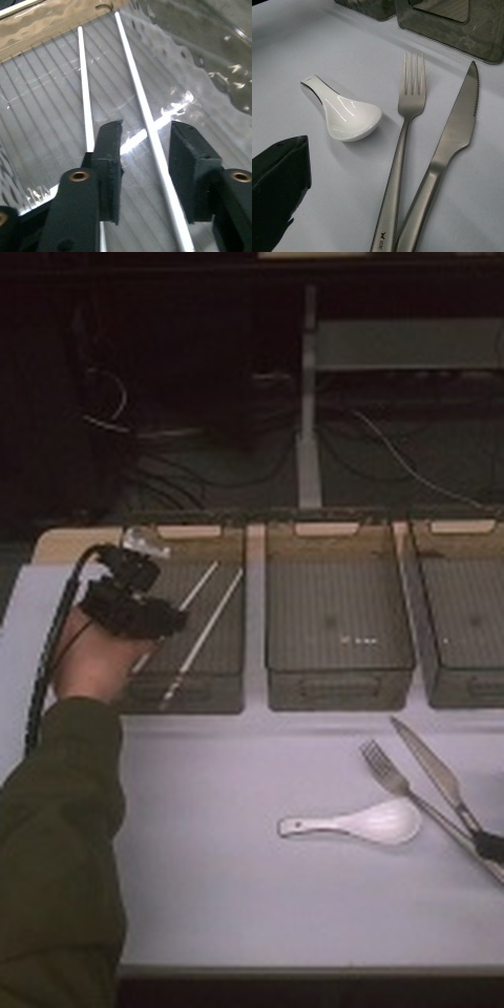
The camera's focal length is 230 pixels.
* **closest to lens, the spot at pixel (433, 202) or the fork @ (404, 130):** the spot at pixel (433, 202)
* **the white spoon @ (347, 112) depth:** 194mm
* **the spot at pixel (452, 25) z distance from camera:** 219mm
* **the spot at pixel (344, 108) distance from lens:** 198mm
